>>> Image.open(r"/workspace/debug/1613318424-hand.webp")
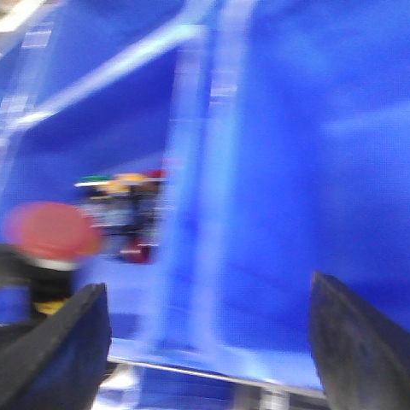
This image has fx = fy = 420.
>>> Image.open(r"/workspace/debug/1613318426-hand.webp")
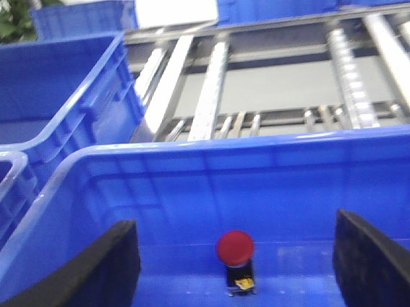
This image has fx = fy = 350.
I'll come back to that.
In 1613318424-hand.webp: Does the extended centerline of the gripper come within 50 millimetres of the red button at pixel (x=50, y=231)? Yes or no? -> No.
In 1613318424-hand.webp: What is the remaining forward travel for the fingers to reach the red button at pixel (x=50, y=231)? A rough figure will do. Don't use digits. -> Seventy-nine millimetres.
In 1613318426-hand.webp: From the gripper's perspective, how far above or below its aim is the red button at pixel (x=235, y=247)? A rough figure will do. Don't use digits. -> One hundred forty-two millimetres down.
